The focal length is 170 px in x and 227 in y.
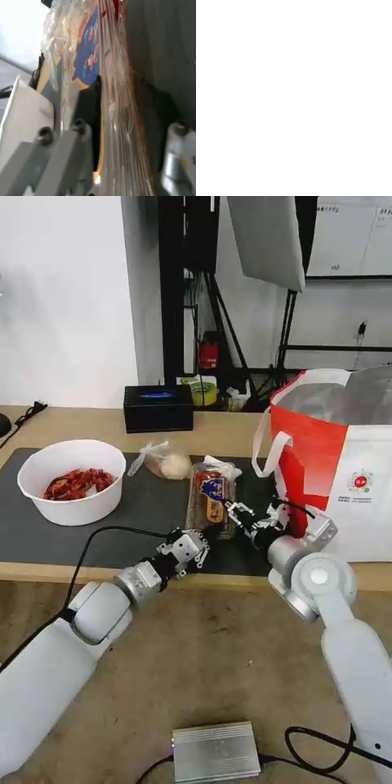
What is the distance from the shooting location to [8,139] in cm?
29.5

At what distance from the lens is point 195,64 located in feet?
0.362

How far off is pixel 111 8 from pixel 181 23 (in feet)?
0.190

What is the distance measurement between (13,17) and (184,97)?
0.832 metres

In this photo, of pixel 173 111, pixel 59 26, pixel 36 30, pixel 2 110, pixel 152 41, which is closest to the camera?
pixel 173 111

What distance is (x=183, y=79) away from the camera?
116mm

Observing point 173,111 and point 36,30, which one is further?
point 36,30

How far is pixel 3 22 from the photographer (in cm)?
79.2

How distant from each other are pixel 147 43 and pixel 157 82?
0.037m

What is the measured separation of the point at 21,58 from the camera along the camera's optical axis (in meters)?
0.955

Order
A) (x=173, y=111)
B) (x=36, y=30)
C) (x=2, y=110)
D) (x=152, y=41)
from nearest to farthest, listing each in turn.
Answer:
(x=173, y=111), (x=152, y=41), (x=36, y=30), (x=2, y=110)

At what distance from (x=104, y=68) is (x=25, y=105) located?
25.5cm

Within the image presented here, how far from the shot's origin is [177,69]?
12.2 cm

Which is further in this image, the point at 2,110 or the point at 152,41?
the point at 2,110

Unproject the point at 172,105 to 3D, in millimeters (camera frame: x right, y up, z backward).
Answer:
(54, -4, -121)

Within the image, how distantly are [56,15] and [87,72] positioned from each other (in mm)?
184

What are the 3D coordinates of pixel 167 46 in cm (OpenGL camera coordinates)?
(5.7, 3.2, -13.6)

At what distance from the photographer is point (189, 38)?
0.389ft

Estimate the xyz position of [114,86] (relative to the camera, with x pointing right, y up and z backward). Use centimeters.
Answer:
(1.2, 0.7, -12.4)

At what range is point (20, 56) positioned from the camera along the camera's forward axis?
947mm

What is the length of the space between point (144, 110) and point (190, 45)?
51 millimetres

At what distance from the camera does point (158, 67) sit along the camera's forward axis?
139 mm

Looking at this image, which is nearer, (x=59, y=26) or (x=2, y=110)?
(x=59, y=26)
